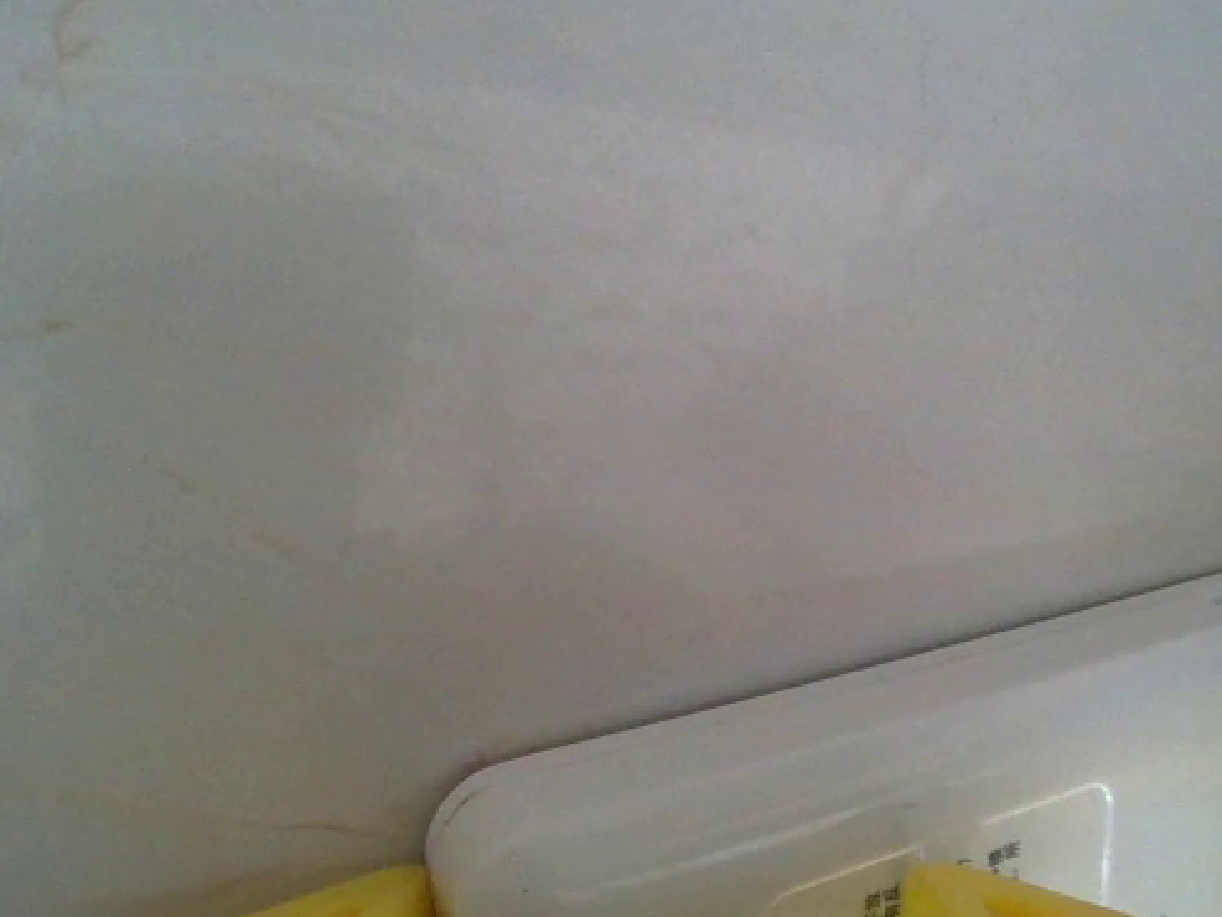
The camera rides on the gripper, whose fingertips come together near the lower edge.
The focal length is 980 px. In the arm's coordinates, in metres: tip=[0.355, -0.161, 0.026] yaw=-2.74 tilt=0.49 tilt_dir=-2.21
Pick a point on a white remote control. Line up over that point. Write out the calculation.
White remote control: pixel (856, 776)
Where the gripper would land: (674, 914)
Offset right in the image ≈ 0.015 m
Offset up in the image ≈ 0.014 m
Image right, in the arm's axes = (cos(yaw), sin(yaw)) = (cos(-2.74), sin(-2.74)) = (-0.920, -0.391)
Image up, in the arm's axes = (-sin(yaw), cos(yaw)) = (0.391, -0.920)
Move = offset right · image right + offset up · image up = 0.015 · (-0.920, -0.391) + 0.014 · (0.391, -0.920) = (-0.008, -0.019) m
Target = tip + move = (0.355, -0.161) + (-0.008, -0.019) = (0.347, -0.180) m
Distance to move = √((-0.008)² + (-0.019)²) = 0.021 m
Lined up to begin with (within 0.02 m)? 0.021 ≥ 0.02, so no
